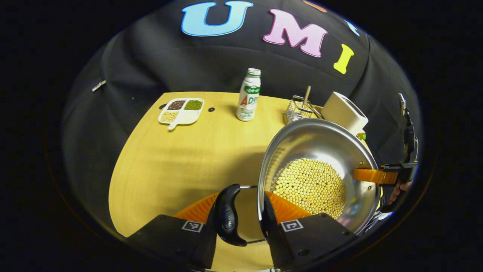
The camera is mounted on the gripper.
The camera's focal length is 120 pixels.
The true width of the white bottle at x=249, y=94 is 2.3 inches.
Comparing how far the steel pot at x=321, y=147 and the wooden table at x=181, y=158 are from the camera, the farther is the wooden table.
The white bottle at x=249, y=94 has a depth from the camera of 13.2 inches.
